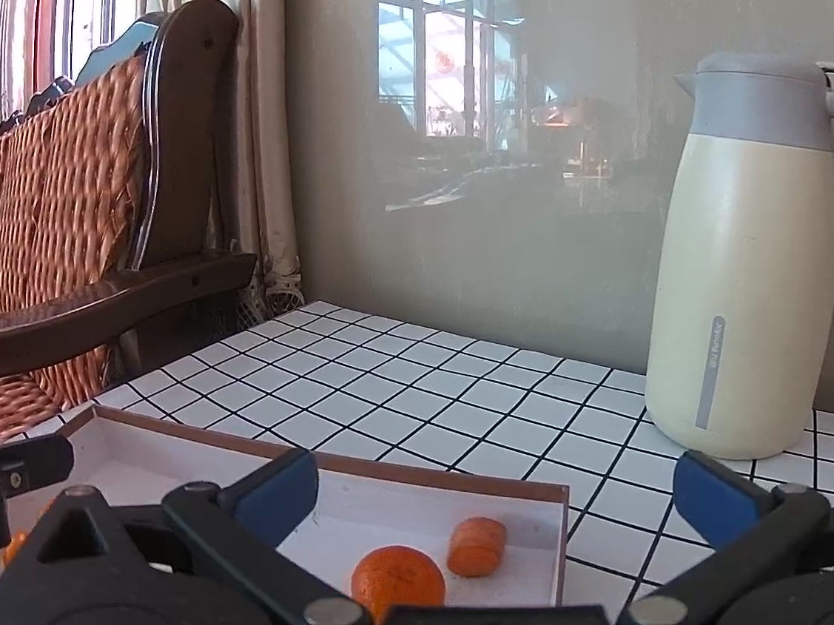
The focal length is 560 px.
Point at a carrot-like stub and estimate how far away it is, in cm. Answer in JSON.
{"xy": [478, 548], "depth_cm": 25.4}
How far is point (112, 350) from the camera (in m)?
0.551
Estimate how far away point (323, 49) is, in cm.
59.5
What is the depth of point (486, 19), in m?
0.490
